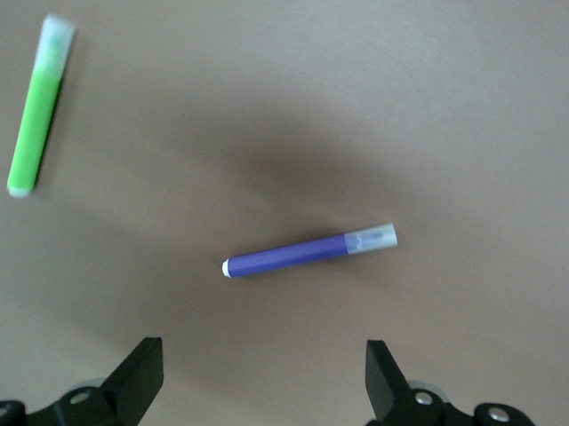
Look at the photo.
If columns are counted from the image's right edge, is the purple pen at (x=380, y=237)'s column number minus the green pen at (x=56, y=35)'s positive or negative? negative
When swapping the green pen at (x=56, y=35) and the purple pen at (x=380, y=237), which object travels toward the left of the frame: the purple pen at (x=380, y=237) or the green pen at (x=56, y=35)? the purple pen
